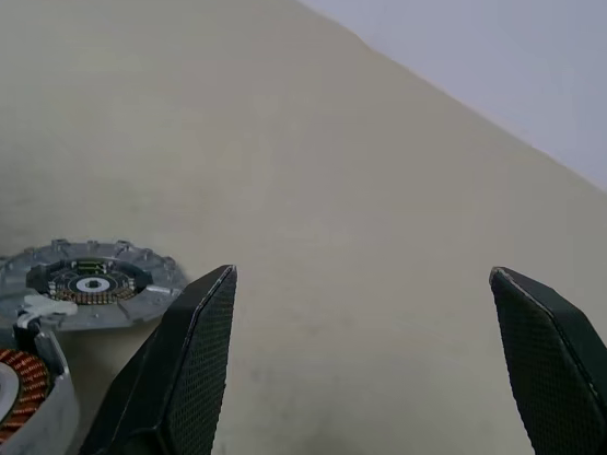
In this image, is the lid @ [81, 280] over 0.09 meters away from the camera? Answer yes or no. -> yes
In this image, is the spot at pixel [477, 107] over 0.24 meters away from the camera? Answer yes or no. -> yes
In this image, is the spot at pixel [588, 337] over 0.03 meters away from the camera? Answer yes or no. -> yes
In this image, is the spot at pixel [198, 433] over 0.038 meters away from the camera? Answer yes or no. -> yes
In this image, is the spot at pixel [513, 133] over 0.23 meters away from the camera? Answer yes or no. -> yes
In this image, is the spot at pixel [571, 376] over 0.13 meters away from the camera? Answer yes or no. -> no
